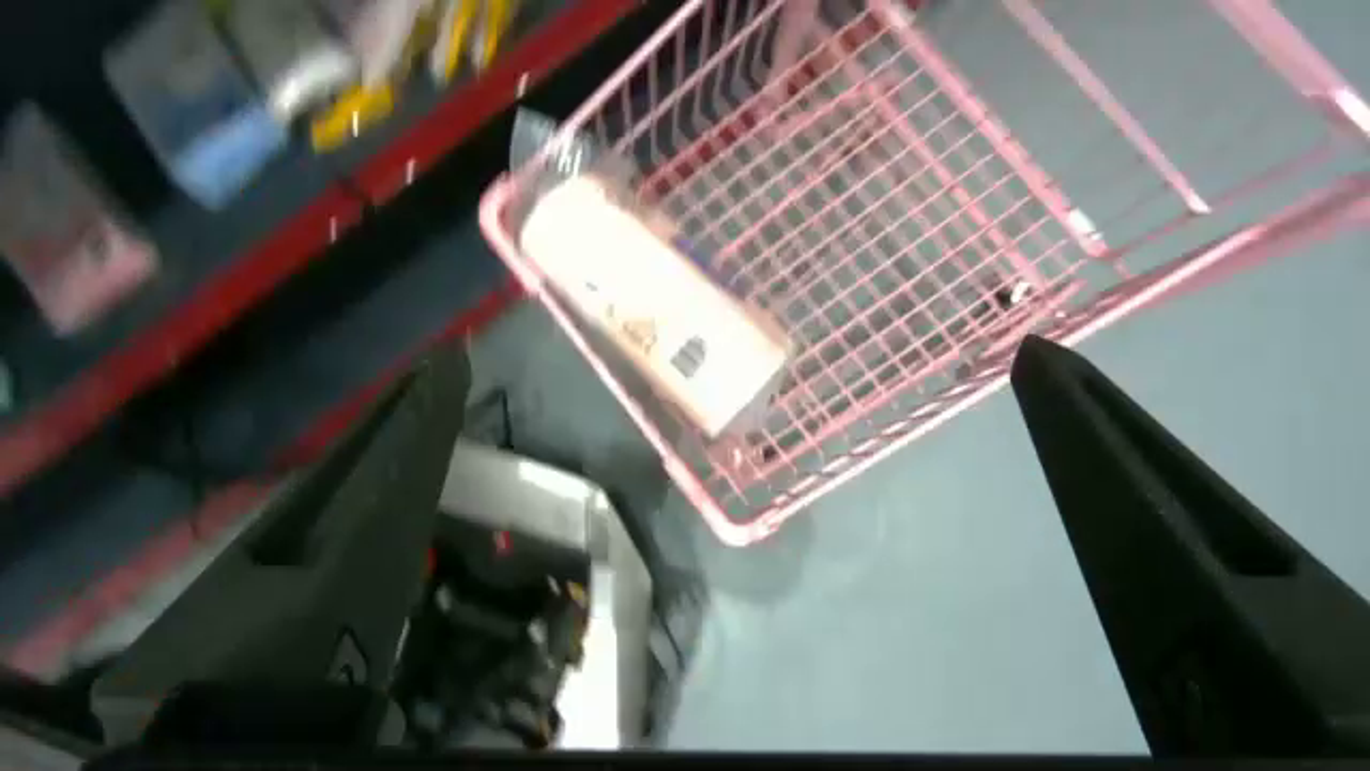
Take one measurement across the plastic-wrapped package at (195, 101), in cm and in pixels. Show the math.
Physical size ~ 11.8 cm
Edges: (146, 136), (241, 70)
Size in pixels = sqrt((241 - 146)**2 + (136 - 70)**2) = 116 px
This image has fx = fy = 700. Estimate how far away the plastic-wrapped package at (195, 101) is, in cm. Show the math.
Distance = focal length * physical size / size in pixels = 700 * 11.8 / 116 = 71.2 cm
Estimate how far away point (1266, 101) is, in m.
1.105
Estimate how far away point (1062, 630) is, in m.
1.073
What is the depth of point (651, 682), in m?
1.043
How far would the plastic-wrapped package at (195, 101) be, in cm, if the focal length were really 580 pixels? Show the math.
Distance = focal length * physical size / size in pixels = 580 * 11.8 / 116 = 59.0 cm
